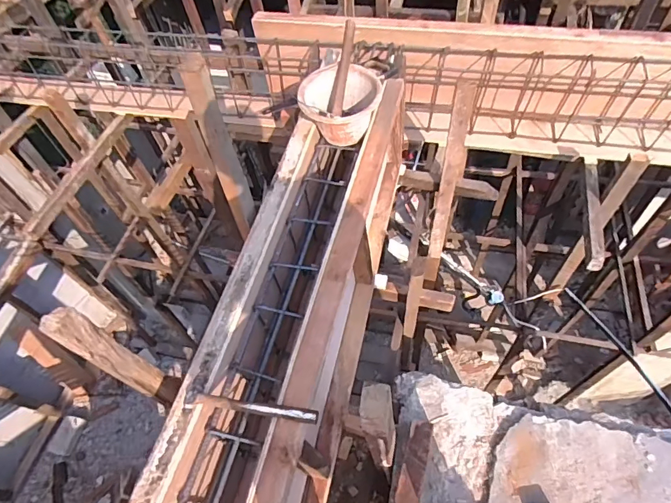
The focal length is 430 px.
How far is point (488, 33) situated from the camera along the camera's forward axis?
162.5cm

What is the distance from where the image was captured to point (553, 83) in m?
1.69

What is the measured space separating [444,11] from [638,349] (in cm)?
216.3

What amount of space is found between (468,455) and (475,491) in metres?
0.09

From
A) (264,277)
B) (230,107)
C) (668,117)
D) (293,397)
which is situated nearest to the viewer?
(293,397)

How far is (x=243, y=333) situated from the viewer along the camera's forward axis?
1092mm

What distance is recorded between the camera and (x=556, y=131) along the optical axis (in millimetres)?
1813

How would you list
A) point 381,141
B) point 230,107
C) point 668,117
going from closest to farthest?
point 381,141 < point 668,117 < point 230,107

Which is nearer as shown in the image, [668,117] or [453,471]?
[453,471]

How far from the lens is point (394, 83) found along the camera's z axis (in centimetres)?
140.2

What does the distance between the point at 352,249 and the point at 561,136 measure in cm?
123.1

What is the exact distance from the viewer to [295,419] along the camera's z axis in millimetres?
888

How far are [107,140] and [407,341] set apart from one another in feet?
5.67

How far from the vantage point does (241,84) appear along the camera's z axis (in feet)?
7.14

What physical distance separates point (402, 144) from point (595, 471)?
50.65 inches

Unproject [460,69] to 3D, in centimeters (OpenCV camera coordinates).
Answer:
(50.9, -74.0, 173.8)

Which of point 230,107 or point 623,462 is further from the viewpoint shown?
point 230,107

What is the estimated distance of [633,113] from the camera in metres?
1.68

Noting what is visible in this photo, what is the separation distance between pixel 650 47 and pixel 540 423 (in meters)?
1.34

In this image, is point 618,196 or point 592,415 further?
point 618,196

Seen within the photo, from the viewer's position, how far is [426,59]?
68.59 inches

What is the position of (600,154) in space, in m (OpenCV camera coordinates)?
(1.069, -0.390, 1.710)

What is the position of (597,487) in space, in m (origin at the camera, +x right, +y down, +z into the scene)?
(0.707, 0.634, 1.142)
